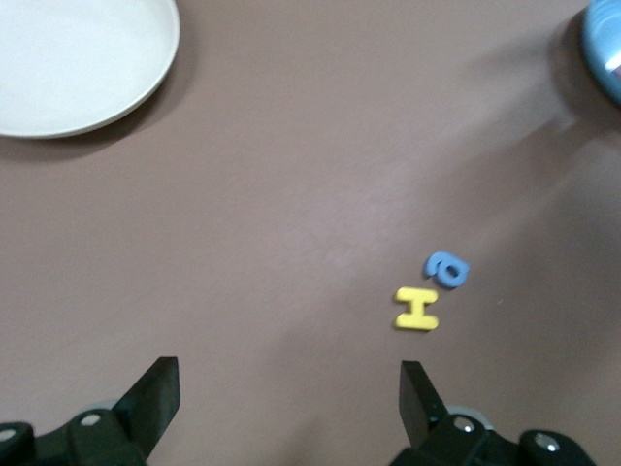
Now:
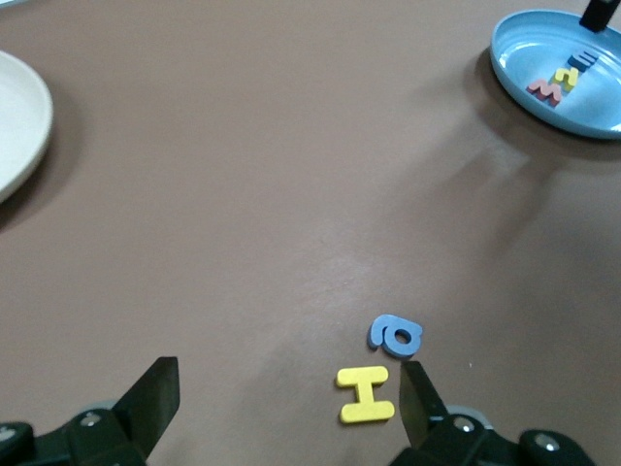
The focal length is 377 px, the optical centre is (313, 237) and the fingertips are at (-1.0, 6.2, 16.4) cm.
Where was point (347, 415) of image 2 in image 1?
[401, 322]
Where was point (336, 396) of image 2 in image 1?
[393, 308]
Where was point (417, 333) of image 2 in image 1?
[465, 270]
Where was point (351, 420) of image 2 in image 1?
[403, 326]
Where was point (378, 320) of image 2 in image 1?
[434, 256]
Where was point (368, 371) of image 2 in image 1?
[421, 293]
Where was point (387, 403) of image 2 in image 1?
[433, 318]
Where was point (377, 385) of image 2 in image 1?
[427, 304]
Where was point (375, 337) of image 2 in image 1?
[429, 269]
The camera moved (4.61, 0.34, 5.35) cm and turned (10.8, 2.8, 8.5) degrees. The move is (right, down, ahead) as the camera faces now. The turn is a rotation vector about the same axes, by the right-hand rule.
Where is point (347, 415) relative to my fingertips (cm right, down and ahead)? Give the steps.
In image 1: (401, 322)
Lens distortion: small
Corrected for the turn = (401, 322) rotated by (-10.8, -2.8, -8.5) degrees = (404, 386)
Shift in x = 404 - 347 = 57 px
Pixels from centre = 404 - 313 = 91 px
Depth = (focal length * move right - pixels from centre * move ahead) / shift = (377 * 4.61 - 91 * 5.35) / 57 = (1737.97 - 486.85) / 57 = 1251.12 / 57 = 21.9 cm
Right of the camera = (x - centre x) * depth / focal length = (347 - 313) * 21.9 / 377 = 2.0 cm
Down from the camera = (y - centre y) * depth / focal length = (415 - 237) * 21.9 / 377 = 10.3 cm
Offset = (right, down, depth) - fingertips = (2.0, 10.3, 21.9) - (-1.0, 6.2, 16.4) = (3.0, 4.1, 5.5) cm
Between the fingers? no
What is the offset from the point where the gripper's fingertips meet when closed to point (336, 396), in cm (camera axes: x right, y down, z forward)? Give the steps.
In image 1: (393, 308)
Lens distortion: small
Corrected for the turn = (393, 308) rotated by (-10.8, -2.8, -8.5) degrees = (393, 372)
Shift in x = 393 - 336 = 57 px
Pixels from centre = 393 - 313 = 80 px
Depth = (focal length * move right - pixels from centre * move ahead) / shift = (377 * 4.61 - 80 * 5.35) / 57 = (1737.97 - 428) / 57 = 1309.97 / 57 = 23.0 cm
Right of the camera = (x - centre x) * depth / focal length = (336 - 313) * 23.0 / 377 = 1.4 cm
Down from the camera = (y - centre y) * depth / focal length = (396 - 237) * 23.0 / 377 = 9.7 cm
Offset = (right, down, depth) - fingertips = (1.4, 9.7, 23.0) - (-1.0, 6.2, 16.4) = (2.4, 3.5, 6.6) cm
Between the fingers? no
